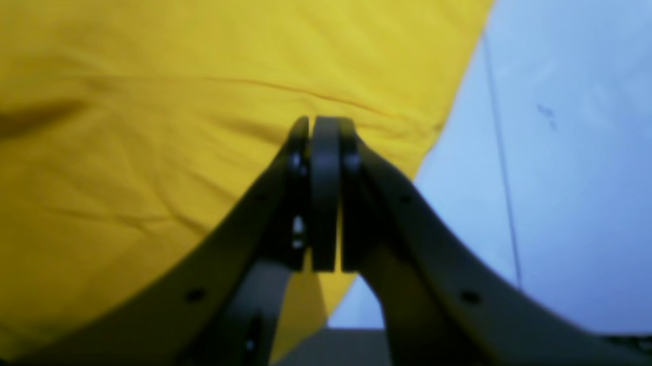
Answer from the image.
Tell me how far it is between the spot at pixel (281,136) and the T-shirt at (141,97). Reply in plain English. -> The vector from the spot at pixel (281,136) to the T-shirt at (141,97) has a length of 2.9 inches.
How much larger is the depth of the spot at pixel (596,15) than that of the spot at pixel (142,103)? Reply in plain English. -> Measured from the camera, the spot at pixel (596,15) sits behind the spot at pixel (142,103) by 2.1 inches.
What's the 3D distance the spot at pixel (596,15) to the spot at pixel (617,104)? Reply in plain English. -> As the crow flies, the spot at pixel (596,15) to the spot at pixel (617,104) is 2.7 inches.
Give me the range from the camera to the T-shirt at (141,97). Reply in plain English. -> The distance between the lens and the T-shirt at (141,97) is 7.3 inches.
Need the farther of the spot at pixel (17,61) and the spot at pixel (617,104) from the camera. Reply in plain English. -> In terms of distance to the camera, between the spot at pixel (17,61) and the spot at pixel (617,104) the larger belongs to the spot at pixel (617,104).
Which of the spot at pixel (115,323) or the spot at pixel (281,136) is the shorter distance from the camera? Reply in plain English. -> Between the spot at pixel (115,323) and the spot at pixel (281,136), the one that comes first in depth is the spot at pixel (115,323).
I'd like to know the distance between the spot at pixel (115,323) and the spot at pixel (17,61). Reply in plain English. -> Taking depth into account, the spot at pixel (115,323) and the spot at pixel (17,61) are 7.6 inches apart.
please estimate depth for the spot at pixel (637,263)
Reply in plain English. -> Seen from the camera, the spot at pixel (637,263) lies at a depth of 7.5 inches.
